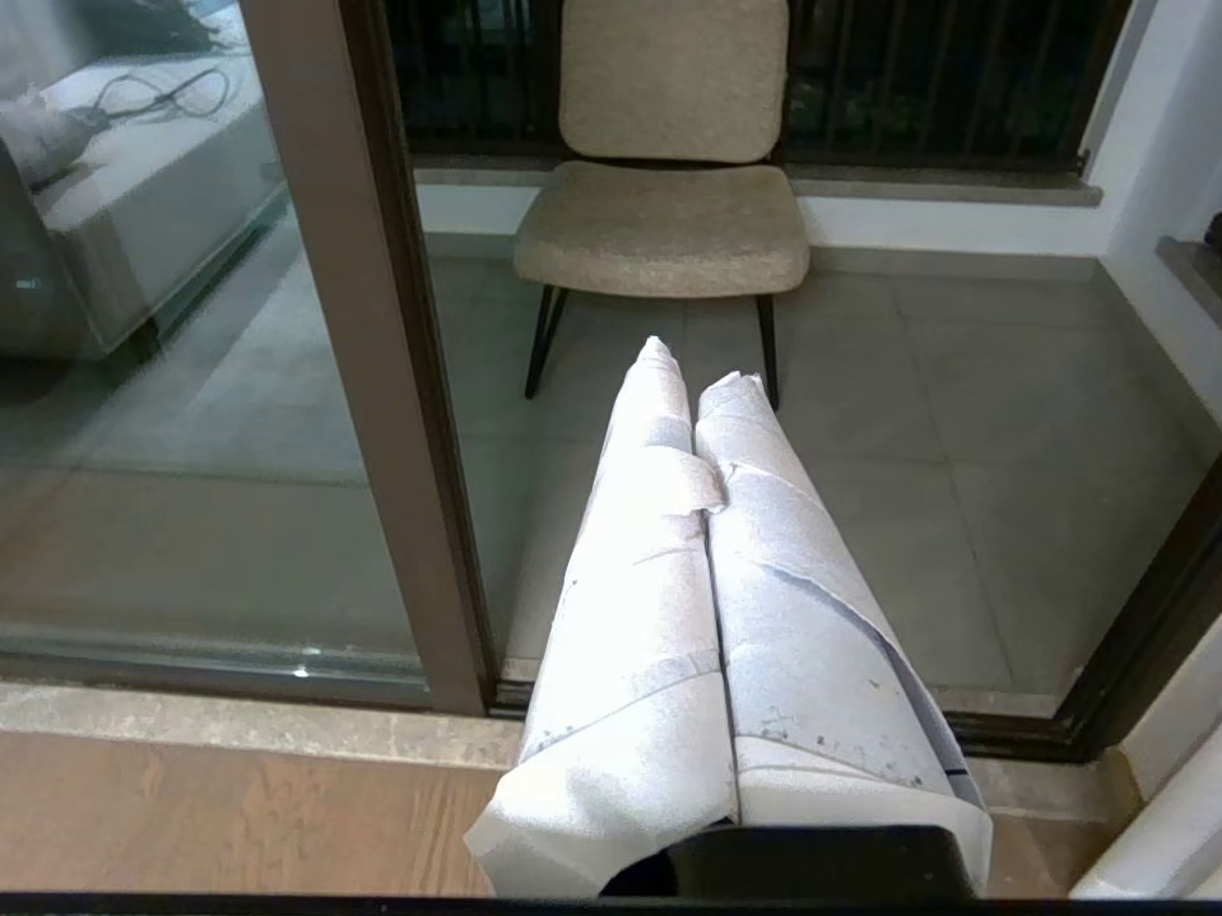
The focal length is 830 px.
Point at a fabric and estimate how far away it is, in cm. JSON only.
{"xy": [632, 231], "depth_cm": 182.7}
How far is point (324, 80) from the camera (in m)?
0.68
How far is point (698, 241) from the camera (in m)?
1.77
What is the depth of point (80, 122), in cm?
73.8
